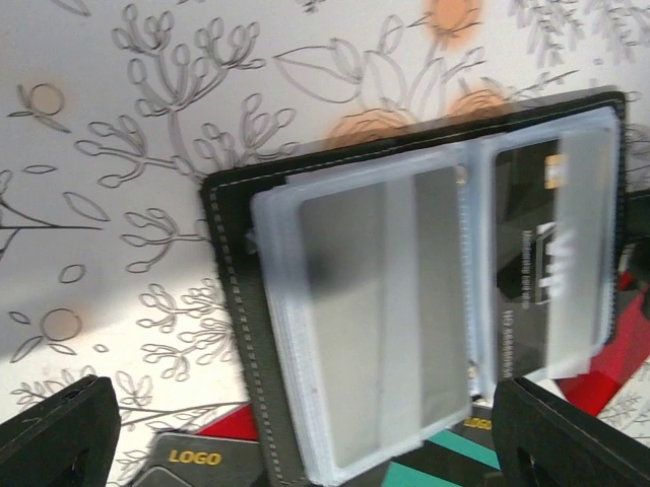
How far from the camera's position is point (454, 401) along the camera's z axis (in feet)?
0.496

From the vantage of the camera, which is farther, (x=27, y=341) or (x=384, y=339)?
(x=384, y=339)

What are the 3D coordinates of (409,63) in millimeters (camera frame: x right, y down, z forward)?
(25, -53, 131)

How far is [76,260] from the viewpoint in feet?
0.347

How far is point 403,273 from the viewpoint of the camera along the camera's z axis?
130 mm

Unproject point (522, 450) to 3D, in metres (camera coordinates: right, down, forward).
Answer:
(0.037, 0.039, 0.084)

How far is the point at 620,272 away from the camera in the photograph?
179 mm

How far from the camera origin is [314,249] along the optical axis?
4.63 inches

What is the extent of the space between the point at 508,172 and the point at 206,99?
0.095 meters

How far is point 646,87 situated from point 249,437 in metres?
0.194

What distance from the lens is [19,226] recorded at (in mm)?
99

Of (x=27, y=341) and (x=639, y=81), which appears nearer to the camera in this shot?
(x=27, y=341)

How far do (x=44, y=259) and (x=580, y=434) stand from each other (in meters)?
0.115

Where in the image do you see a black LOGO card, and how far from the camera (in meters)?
(191,462), 0.130 meters

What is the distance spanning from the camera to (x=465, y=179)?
0.135 meters

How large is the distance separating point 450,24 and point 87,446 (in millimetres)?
143

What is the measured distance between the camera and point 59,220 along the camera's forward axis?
10.2 centimetres
